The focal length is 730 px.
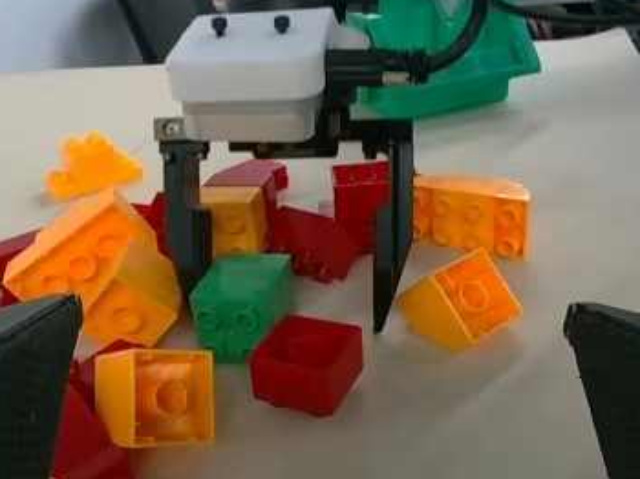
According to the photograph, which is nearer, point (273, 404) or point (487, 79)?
point (273, 404)

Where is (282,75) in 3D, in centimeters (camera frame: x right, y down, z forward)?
(-1.2, -5.1, 22.8)

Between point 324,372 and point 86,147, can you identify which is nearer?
point 324,372

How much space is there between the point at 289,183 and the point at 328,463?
243 mm

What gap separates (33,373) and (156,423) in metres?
0.158

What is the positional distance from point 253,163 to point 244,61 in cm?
16.7

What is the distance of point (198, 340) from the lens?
0.294 metres

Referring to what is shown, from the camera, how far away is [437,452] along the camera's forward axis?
24.3 cm

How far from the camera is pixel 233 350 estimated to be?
0.289m

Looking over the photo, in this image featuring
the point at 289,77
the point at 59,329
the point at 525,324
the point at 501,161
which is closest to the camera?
the point at 59,329

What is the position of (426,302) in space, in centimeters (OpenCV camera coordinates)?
(4.2, 2.5, 28.6)

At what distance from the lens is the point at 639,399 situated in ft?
0.281

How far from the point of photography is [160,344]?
0.304 meters

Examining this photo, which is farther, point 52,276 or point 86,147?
point 86,147

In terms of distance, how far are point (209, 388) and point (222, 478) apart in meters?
0.032

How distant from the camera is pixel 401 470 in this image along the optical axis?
9.30 inches

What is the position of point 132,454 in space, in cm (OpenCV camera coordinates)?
(-6.7, 7.7, 25.0)

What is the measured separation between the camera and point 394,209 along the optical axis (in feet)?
0.918

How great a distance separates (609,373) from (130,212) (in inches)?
9.59

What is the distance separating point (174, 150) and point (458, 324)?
132 millimetres

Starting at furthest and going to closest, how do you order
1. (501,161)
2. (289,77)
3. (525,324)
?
(501,161) → (525,324) → (289,77)

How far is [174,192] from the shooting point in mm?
299

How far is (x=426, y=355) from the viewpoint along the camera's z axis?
0.291 meters
